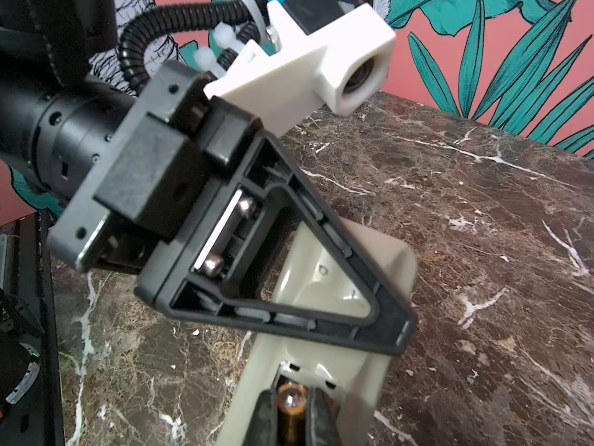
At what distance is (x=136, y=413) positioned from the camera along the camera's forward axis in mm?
260

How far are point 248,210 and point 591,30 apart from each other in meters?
0.592

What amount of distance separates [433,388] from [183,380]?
22.5 centimetres

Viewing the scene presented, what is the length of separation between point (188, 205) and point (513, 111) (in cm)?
63.7

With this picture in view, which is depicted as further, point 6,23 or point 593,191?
point 593,191

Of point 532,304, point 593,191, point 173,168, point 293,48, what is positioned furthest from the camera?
point 593,191

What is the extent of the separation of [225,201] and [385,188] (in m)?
0.391

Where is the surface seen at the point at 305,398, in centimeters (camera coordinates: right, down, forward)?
(0.2, 4.5, 8.2)

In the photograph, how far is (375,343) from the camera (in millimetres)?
98

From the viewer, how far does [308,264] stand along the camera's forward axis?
0.114 meters

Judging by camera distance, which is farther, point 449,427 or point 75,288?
point 75,288

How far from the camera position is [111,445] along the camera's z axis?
9.60 inches

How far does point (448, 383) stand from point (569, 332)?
12.6 centimetres

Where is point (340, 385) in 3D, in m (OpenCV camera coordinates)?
(0.015, 0.052, 0.102)

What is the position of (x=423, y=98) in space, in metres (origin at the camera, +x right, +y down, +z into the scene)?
(0.275, -0.253, 0.676)

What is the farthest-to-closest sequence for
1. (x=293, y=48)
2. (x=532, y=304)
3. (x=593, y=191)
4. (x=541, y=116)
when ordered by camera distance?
(x=541, y=116) → (x=593, y=191) → (x=532, y=304) → (x=293, y=48)

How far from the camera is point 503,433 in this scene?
227 millimetres

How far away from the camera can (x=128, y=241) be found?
93 mm

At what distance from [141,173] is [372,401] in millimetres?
102

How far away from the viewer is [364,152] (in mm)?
530

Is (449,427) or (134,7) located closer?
(449,427)

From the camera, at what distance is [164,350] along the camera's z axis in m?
0.302

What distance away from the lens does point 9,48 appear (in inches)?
4.09
